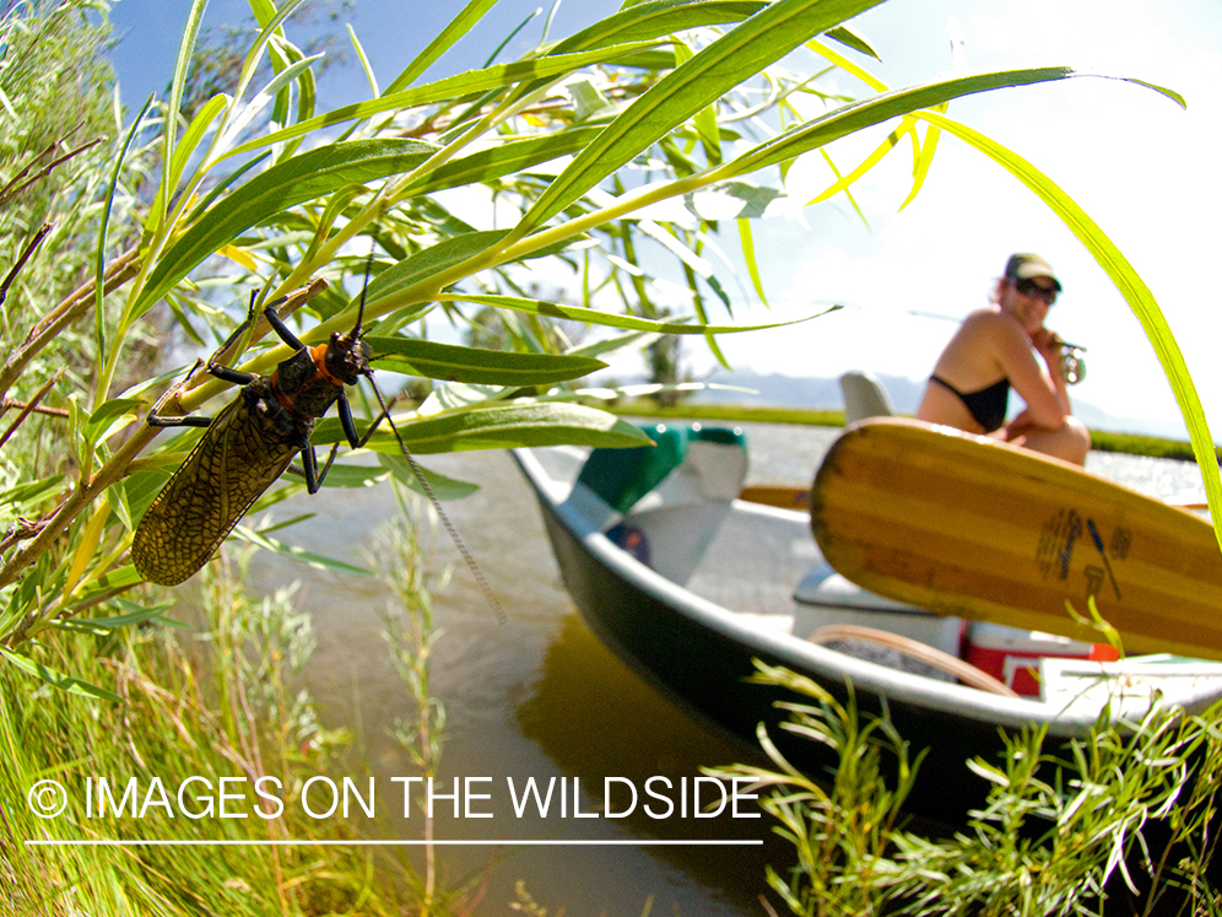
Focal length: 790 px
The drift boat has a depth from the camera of 2.52 m.
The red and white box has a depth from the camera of 2.27 m.
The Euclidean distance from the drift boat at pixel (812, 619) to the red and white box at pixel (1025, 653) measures 0.60 m.
